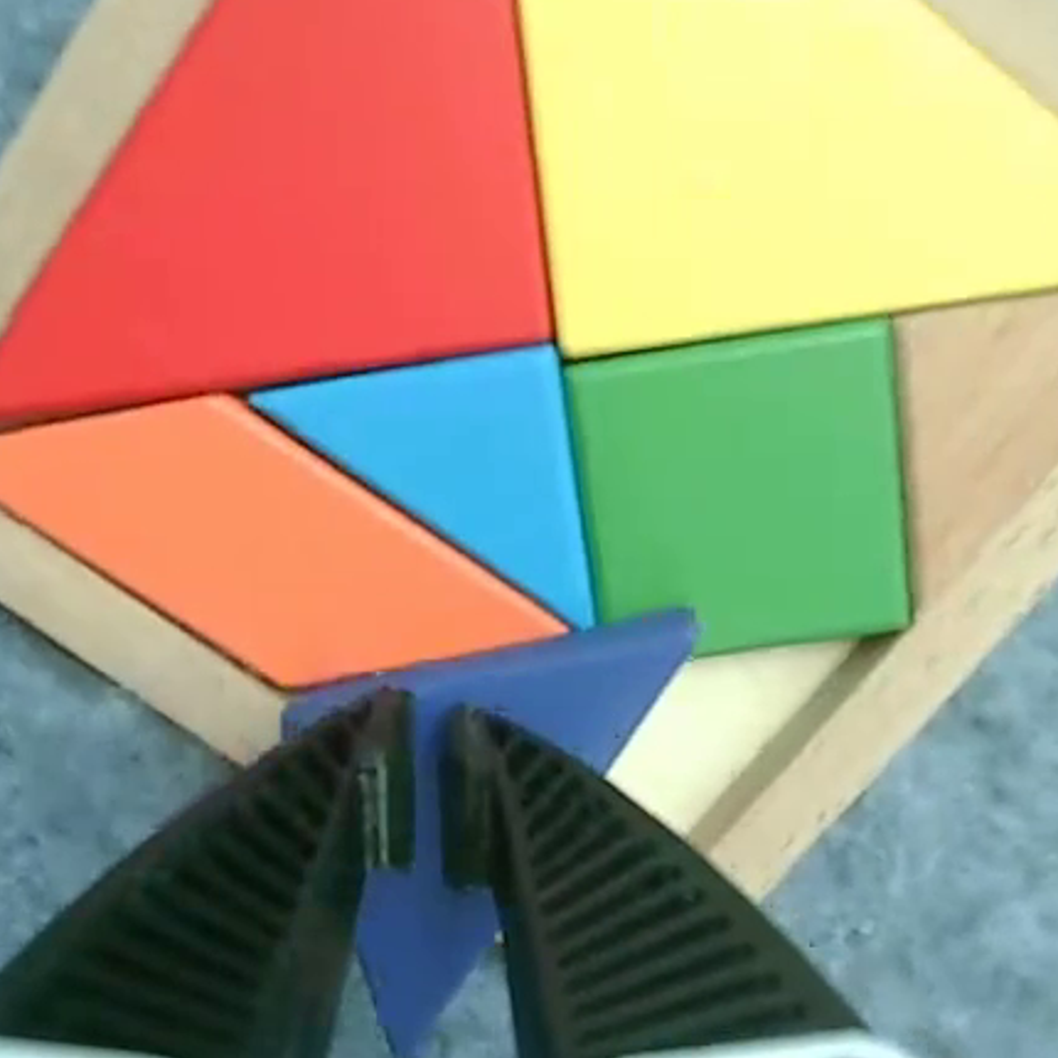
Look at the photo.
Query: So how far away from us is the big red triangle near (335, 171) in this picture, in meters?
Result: 0.116 m
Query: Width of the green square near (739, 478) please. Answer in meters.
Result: 0.035 m
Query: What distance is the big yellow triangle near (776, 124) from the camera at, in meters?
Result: 0.114 m
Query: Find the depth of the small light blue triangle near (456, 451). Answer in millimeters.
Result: 122 mm
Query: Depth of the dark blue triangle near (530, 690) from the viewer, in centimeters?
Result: 12.6 cm
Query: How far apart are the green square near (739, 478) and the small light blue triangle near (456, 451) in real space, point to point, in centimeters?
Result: 3.1 cm
